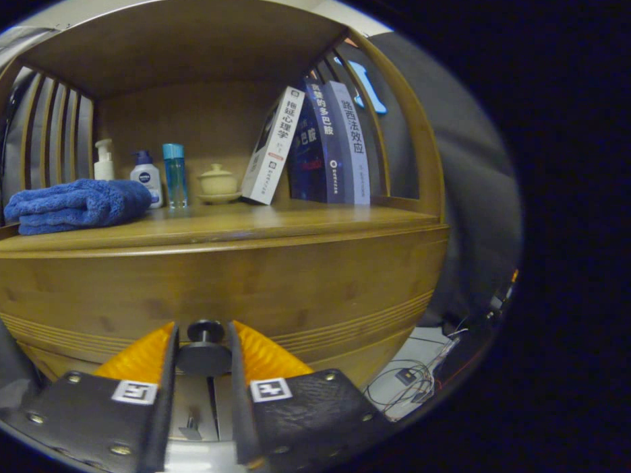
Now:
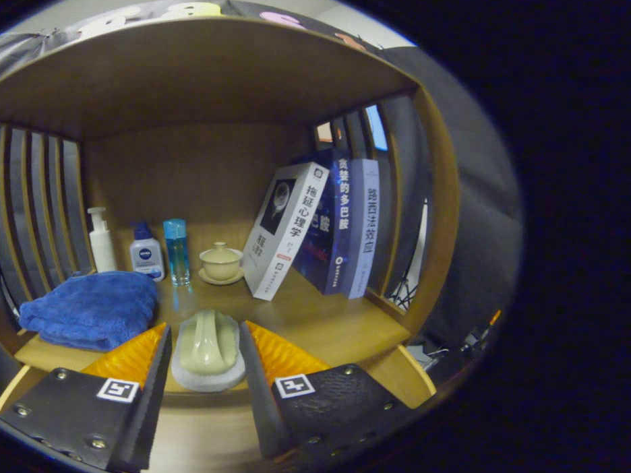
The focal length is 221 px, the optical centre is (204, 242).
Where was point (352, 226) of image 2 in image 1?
[337, 132]
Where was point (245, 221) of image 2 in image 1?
[243, 156]
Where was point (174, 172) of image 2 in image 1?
[176, 119]
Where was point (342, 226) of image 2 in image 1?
[327, 132]
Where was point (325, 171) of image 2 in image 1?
[301, 92]
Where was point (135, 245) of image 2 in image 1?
[135, 170]
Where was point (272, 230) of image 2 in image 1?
[263, 145]
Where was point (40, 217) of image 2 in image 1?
[53, 142]
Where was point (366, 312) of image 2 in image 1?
[377, 209]
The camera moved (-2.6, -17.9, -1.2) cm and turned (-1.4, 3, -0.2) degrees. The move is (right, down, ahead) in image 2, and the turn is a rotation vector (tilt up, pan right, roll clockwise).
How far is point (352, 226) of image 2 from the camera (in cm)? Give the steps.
Match in image 1: (337, 132)
Lens distortion: too large to triangulate
Estimated depth ~ 28.1 cm
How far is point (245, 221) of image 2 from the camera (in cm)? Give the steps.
Match in image 1: (243, 156)
Lens distortion: too large to triangulate
Estimated depth ~ 47.6 cm
